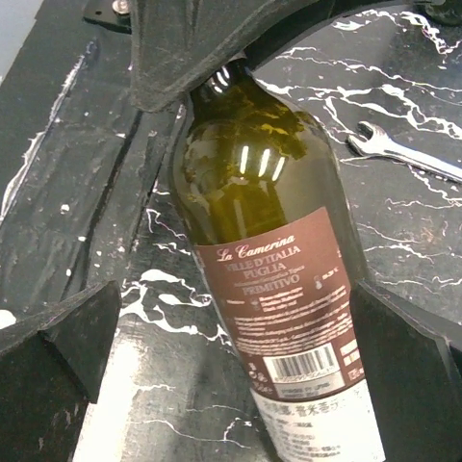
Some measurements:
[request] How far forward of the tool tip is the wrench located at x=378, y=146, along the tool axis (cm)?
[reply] 20.2cm
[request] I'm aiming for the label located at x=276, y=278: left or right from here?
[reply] right
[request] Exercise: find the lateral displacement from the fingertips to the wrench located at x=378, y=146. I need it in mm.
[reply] right by 123mm
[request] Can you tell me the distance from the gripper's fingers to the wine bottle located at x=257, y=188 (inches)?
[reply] 1.5in
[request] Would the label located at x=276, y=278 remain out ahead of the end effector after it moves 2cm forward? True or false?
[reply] false
